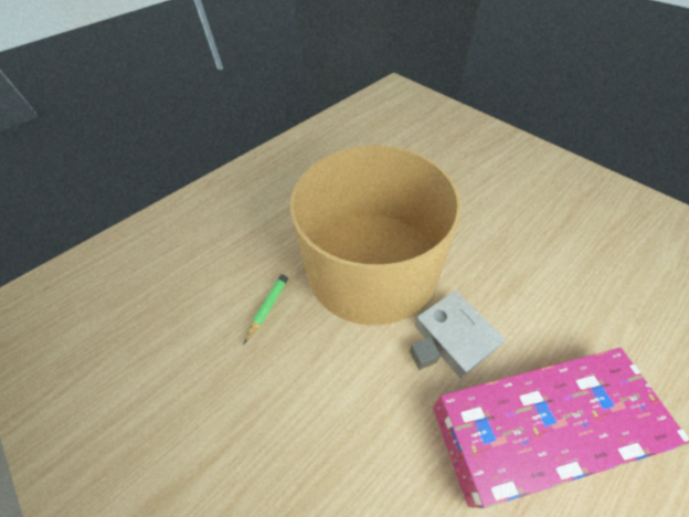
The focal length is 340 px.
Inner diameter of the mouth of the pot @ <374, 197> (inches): 9.1
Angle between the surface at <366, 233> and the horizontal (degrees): 0
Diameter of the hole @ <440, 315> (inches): 0.9
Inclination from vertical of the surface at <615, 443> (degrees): 90
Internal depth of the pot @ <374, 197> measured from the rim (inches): 6.4
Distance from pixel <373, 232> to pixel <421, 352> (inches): 10.0
